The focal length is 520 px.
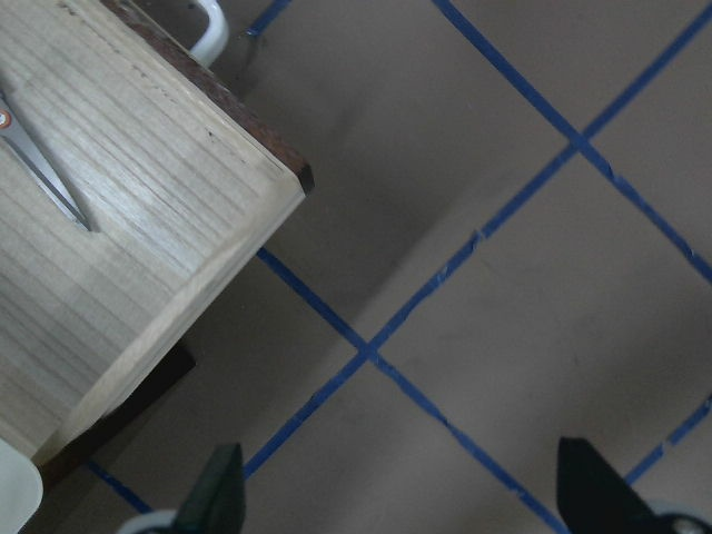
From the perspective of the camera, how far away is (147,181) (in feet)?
1.01

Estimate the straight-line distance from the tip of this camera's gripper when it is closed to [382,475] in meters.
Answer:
0.31

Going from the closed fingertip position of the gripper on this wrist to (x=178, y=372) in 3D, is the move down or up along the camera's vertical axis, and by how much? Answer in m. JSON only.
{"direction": "down", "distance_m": 0.024}

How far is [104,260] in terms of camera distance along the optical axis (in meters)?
0.31

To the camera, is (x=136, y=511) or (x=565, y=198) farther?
(x=136, y=511)

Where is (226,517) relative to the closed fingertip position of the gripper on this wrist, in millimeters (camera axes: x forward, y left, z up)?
(-32, 45, -5)

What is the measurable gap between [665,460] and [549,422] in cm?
10.5

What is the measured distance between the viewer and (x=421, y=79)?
0.41 m

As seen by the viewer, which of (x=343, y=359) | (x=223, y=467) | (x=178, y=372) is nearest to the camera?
(x=223, y=467)

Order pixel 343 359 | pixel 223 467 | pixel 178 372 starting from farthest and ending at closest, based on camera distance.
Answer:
pixel 343 359
pixel 178 372
pixel 223 467

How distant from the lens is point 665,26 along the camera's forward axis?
398 mm

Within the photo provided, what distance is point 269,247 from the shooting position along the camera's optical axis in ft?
1.39

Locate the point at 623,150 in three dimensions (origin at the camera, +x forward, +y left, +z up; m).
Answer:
(0.409, -0.210, 0.092)

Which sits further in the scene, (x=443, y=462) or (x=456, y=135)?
(x=443, y=462)

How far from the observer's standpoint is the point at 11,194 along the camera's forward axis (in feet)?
1.00

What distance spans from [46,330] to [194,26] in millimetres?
255

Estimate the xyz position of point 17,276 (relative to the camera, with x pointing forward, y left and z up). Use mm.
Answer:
(307, 203, -6)

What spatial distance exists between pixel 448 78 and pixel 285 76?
12.9cm

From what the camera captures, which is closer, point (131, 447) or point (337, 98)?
point (337, 98)

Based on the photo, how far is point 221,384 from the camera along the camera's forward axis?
1.437ft

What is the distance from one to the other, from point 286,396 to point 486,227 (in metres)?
0.22

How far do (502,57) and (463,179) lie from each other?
9.9 cm

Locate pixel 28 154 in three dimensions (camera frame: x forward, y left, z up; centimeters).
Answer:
(30.2, 19.4, 6.6)

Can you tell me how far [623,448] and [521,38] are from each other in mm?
347

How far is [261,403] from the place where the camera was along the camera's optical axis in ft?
1.44

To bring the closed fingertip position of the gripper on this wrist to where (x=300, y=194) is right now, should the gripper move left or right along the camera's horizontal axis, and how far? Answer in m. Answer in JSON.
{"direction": "left", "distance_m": 0.042}

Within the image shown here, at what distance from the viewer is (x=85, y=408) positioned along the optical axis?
0.849 ft
